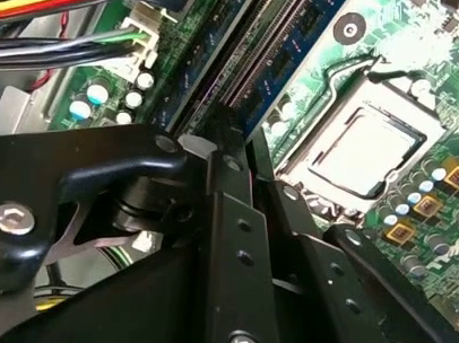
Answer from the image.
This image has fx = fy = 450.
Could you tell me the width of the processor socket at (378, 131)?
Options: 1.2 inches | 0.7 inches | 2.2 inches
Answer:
2.2 inches
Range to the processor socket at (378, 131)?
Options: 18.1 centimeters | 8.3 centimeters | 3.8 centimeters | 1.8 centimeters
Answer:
18.1 centimeters
